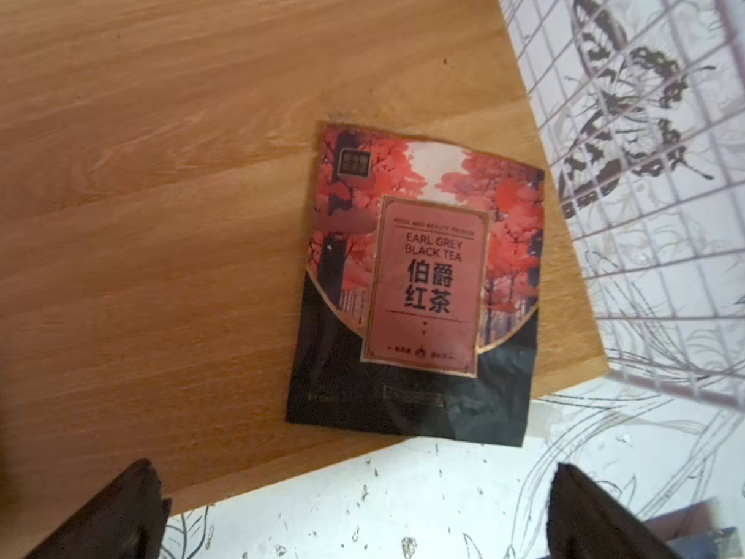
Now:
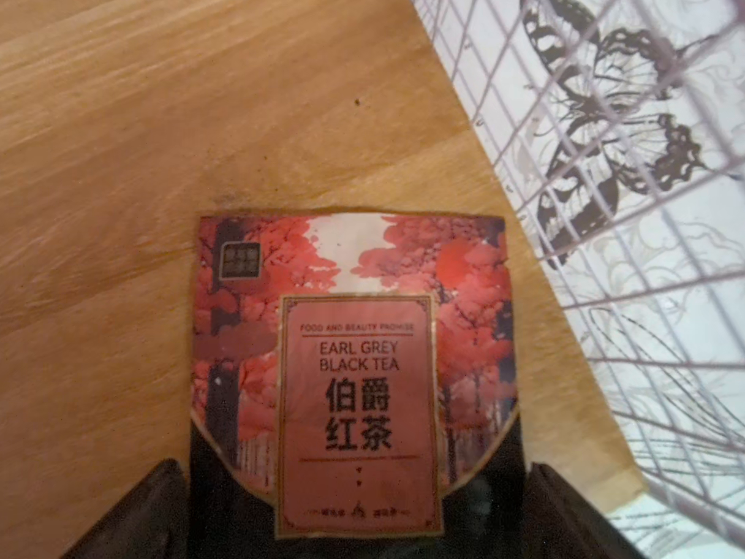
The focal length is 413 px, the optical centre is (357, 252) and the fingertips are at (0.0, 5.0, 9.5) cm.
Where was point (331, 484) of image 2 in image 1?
[404, 330]
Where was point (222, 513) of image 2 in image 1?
[324, 338]
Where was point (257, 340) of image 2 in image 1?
[362, 223]
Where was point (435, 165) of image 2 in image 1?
[496, 121]
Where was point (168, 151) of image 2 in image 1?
[296, 70]
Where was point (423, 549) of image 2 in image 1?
[460, 384]
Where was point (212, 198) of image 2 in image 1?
[326, 112]
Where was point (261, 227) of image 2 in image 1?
[372, 141]
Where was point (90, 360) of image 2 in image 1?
[222, 216]
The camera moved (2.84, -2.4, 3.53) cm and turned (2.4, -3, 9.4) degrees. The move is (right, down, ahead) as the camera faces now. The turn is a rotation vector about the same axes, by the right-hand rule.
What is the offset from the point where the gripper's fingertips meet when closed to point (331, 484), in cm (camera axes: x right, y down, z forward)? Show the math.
Same point in image 1: (404, 330)
Lens distortion: small
Corrected for the turn = (404, 330) rotated by (-2.4, 3, -9.4) degrees = (440, 338)
Disparity in y = 338 - 484 = -146 px
Pixels from centre = 338 - 252 = 86 px
Depth = (focal length * move down - pixels from centre * move ahead) / disparity = (413 * (-2.4) - 86 * 3.53) / (-146) = (-991.2 - 303.58) / (-146) = -1294.78 / (-146) = 8.9 cm
Right of the camera ~ -0.6 cm
Down from the camera ~ 4.7 cm
From the fingertips = (right, down, depth) - fingertips = (-0.6, 4.7, 8.9) - (0.0, 5.0, 9.5) = (-0.6, -0.3, -0.6) cm
Between the fingers? yes
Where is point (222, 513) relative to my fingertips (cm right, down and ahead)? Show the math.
Same point in image 1: (324, 338)
Lens distortion: small
Corrected for the turn = (324, 338) rotated by (-2.4, 3, -9.4) degrees = (361, 358)
Disparity in y = 358 - 513 = -155 px
Pixels from centre = 358 - 252 = 106 px
Depth = (focal length * move down - pixels from centre * move ahead) / disparity = (413 * (-2.4) - 106 * 3.53) / (-155) = (-991.2 - 374.18) / (-155) = -1365.38 / (-155) = 8.8 cm
Right of the camera ~ -2.8 cm
Down from the camera ~ 5.2 cm
From the fingertips = (right, down, depth) - fingertips = (-2.8, 5.2, 8.8) - (0.0, 5.0, 9.5) = (-2.8, 0.2, -0.7) cm
Between the fingers? maybe
